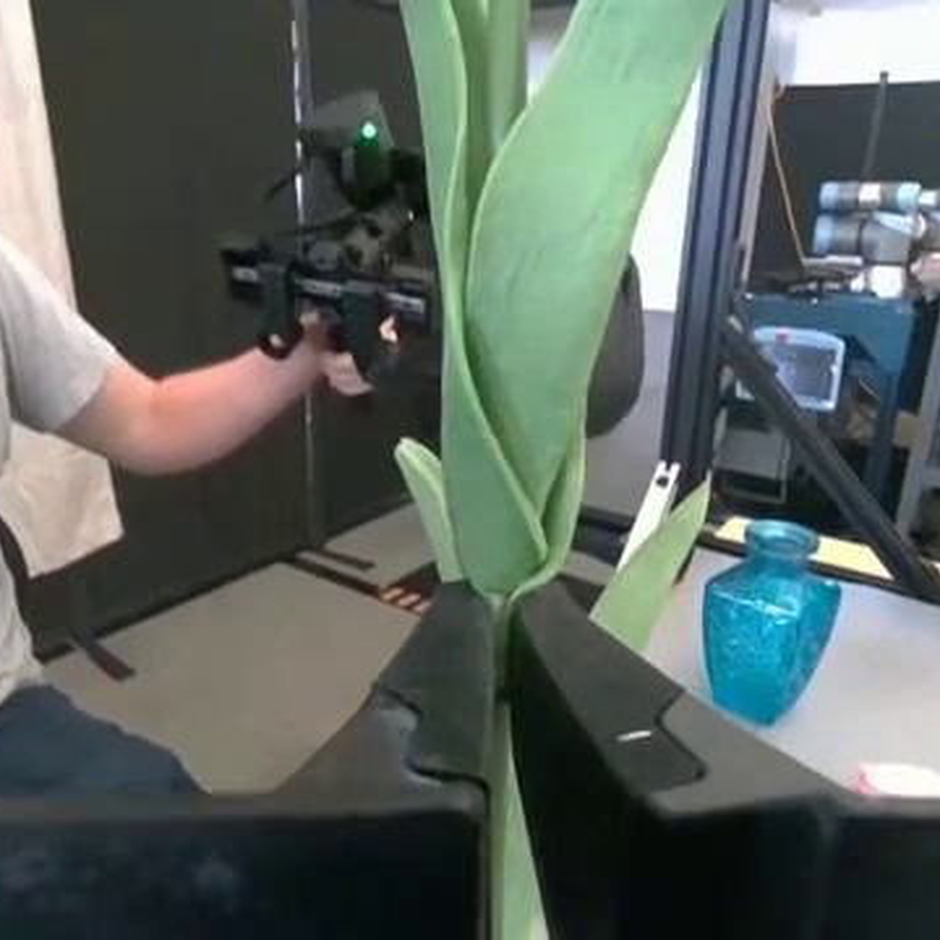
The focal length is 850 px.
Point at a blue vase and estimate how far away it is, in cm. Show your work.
Pixel: (771, 604)
Opposite edges: (707, 590), (823, 648)
Apparent size = √((823 − 707)² + (648 − 590)²) = 130 px
True size ≈ 8.2 cm
Depth = focal length × true size ÷ apparent size = 850 × 8.2 ÷ 130 = 53.6 cm
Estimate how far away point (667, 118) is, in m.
0.099
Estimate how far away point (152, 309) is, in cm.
219.8
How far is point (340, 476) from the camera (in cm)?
287.1
